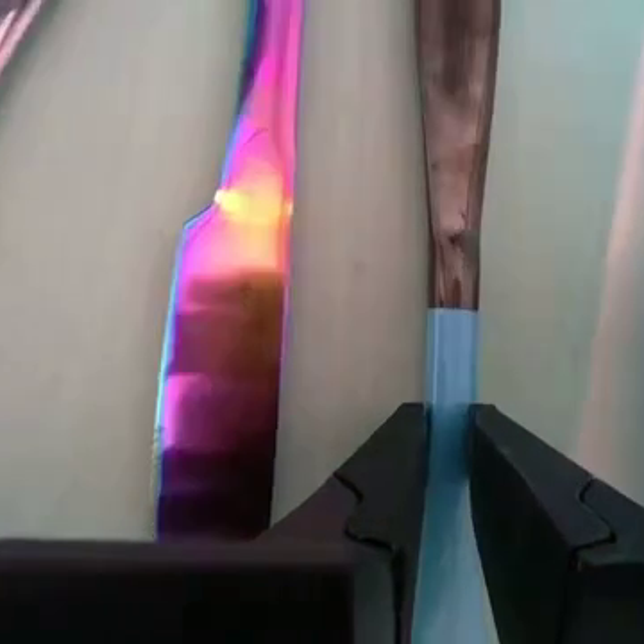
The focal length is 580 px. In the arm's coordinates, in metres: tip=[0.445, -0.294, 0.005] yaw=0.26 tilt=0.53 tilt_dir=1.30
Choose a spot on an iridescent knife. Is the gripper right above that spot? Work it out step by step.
Iridescent knife: at (231, 285)
Going straight down, the gripper lands at: (437, 428)
Error right in the picture ≈ -0.039 m
Error up in the picture ≈ 0.025 m
Picture right, in the arm's axes = (cos(yaw), sin(yaw)) = (cos(0.26), sin(0.26)) = (0.966, 0.257)
Picture up, in the arm's axes = (-sin(yaw), cos(yaw)) = (-0.257, 0.966)
Move = error right × picture right + error up × picture up = -0.039 × (0.966, 0.257) + 0.025 × (-0.257, 0.966) = (-0.044, 0.014) m
Goal = tip + move = (0.445, -0.294) + (-0.044, 0.014) = (0.401, -0.280) m
Distance to move = √((-0.044)² + 0.014²) = 0.046 m
Lined up (within 0.02 m)? 0.046 ≥ 0.02, so no
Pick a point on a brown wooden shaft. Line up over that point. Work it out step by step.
Brown wooden shaft: at (457, 145)
Going straight down, the gripper lands at: (437, 428)
Error right in the picture ≈ 0.001 m
Error up in the picture ≈ 0.053 m
Picture right, in the arm's axes = (cos(yaw), sin(yaw)) = (cos(0.26), sin(0.26)) = (0.966, 0.257)
Picture up, in the arm's axes = (-sin(yaw), cos(yaw)) = (-0.257, 0.966)
Move = error right × picture right + error up × picture up = 0.001 × (0.966, 0.257) + 0.053 × (-0.257, 0.966) = (-0.013, 0.051) m
Goal = tip + move = (0.445, -0.294) + (-0.013, 0.051) = (0.432, -0.243) m
Distance to move = √((-0.013)² + 0.051²) = 0.053 m
Lined up before moving (within 0.02 m)? 0.053 ≥ 0.02, so no
